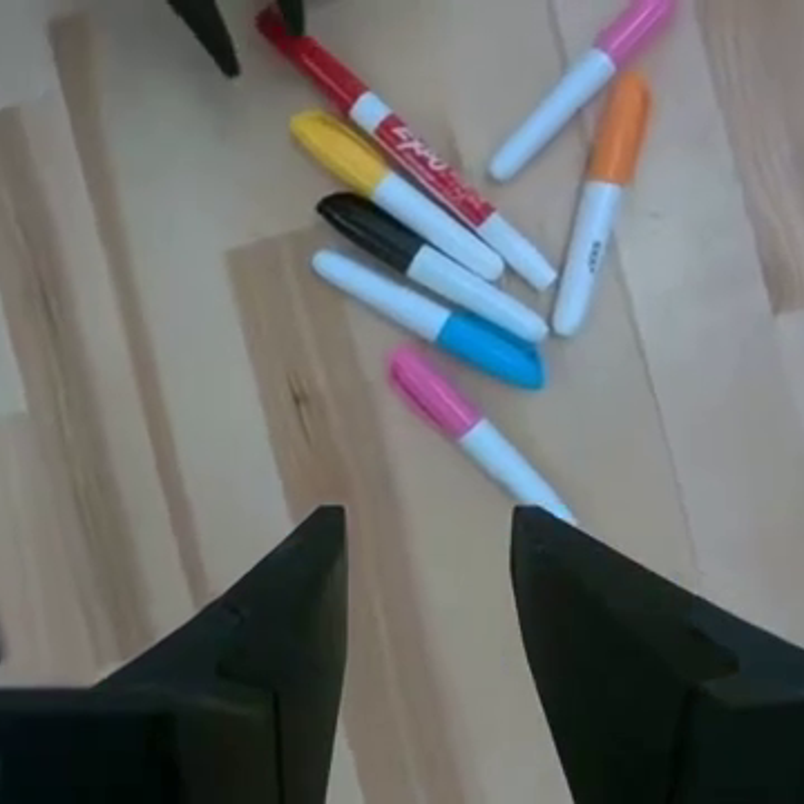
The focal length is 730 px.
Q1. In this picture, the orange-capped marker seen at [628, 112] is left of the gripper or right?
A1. right

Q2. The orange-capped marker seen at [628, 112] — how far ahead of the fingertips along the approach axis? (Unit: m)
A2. roughly 0.160 m

